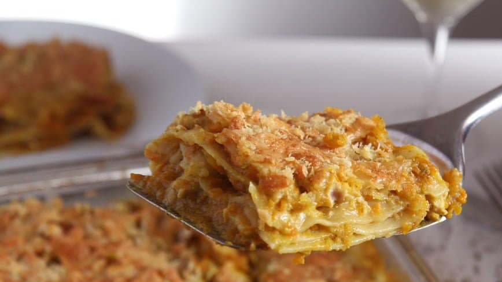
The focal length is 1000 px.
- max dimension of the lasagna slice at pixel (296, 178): 0.106 meters
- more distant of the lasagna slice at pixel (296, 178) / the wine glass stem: the wine glass stem
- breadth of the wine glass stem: 0.007 meters
